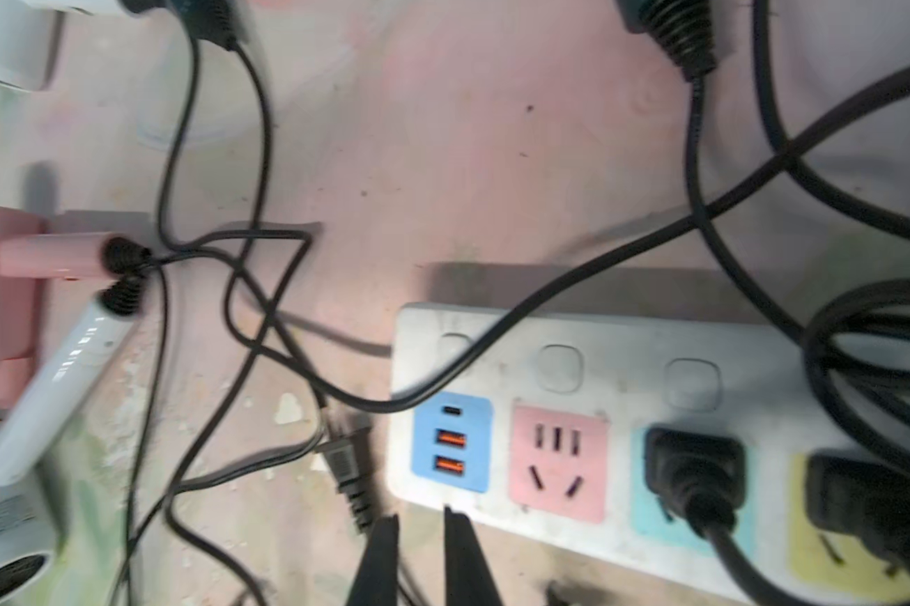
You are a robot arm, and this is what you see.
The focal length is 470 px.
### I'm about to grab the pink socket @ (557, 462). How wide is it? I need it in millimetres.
34 millimetres

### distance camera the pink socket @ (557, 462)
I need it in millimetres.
171 millimetres

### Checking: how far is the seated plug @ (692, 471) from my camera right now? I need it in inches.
5 inches

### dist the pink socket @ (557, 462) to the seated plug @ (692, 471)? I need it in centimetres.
5 centimetres

